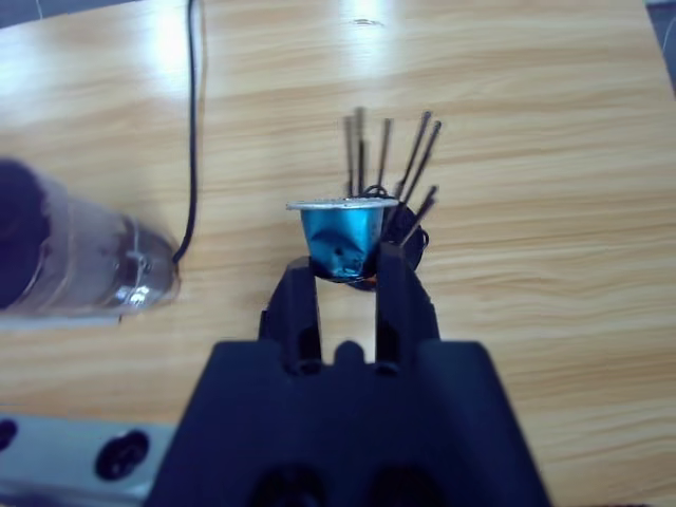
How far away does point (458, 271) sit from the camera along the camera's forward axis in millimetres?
346

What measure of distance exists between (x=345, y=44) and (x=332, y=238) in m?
0.378

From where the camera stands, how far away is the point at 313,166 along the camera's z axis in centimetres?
36.3

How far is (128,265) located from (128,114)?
23.1 centimetres

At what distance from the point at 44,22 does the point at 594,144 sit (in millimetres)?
728

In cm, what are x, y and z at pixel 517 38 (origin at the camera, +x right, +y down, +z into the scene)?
(21.0, -28.5, 38.2)

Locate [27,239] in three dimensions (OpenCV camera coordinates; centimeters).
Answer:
(-19.0, -1.8, 18.2)

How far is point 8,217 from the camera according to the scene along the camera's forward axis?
18.3cm

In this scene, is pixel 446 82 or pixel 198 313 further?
pixel 446 82

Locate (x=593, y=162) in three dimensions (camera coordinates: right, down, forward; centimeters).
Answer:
(28.6, -12.4, 36.0)

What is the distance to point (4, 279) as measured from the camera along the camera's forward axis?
0.586ft

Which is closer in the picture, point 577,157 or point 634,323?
point 634,323

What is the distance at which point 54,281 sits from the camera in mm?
195

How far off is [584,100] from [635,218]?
15.1 centimetres

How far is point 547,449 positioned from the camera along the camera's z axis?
1.049 feet

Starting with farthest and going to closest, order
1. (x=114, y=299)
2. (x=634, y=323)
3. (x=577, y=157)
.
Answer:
(x=577, y=157) > (x=634, y=323) > (x=114, y=299)

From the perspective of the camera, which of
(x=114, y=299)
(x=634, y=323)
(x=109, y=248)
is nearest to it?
(x=109, y=248)

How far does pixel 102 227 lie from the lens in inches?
9.35

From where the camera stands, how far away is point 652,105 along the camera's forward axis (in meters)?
0.369

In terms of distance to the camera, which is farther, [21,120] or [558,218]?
[21,120]

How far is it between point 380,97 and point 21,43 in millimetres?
493

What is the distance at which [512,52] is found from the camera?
37.9 centimetres

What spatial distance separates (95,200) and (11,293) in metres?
0.227
